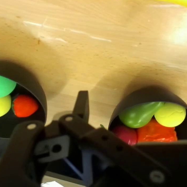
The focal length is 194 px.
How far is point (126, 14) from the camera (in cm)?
28.2
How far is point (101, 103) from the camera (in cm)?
39.8
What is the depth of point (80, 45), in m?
0.32
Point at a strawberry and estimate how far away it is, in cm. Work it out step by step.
Position in the image: (24, 105)
Endpoints: (26, 95), (26, 117)
Size in pixels = 117 − 95 = 22 px
Real size ≈ 4.4 cm
Distance = focal length × real size / size in pixels = 194 × 4.4 / 22 = 38.8 cm
